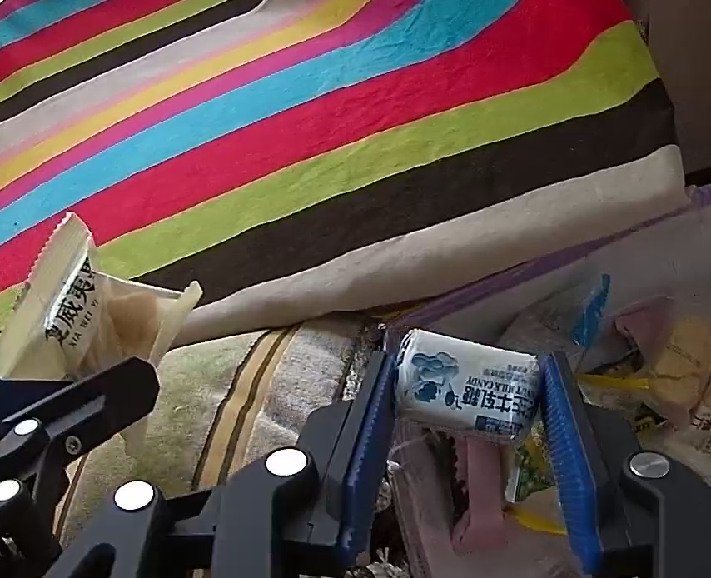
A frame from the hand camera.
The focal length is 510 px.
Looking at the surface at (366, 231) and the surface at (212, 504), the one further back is the surface at (366, 231).
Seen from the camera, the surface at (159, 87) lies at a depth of 47 centimeters.
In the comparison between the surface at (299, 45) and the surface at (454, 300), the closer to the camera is the surface at (454, 300).
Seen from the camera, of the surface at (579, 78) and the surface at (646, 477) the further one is the surface at (579, 78).
